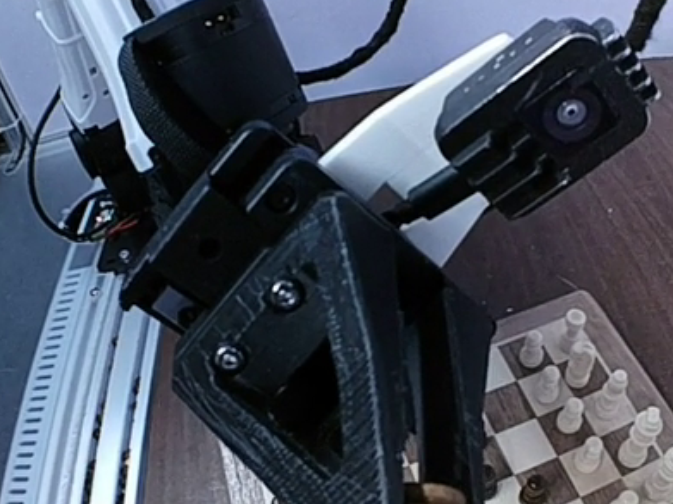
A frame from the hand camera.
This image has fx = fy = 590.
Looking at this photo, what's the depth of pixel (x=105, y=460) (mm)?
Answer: About 405 millimetres
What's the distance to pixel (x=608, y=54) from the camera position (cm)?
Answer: About 12.1 centimetres
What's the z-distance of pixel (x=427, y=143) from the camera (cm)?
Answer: About 16.1 centimetres
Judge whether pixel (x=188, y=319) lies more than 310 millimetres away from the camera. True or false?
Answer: False
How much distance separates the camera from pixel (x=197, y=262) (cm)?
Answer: About 14.8 centimetres
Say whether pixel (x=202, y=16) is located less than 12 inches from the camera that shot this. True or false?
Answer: True
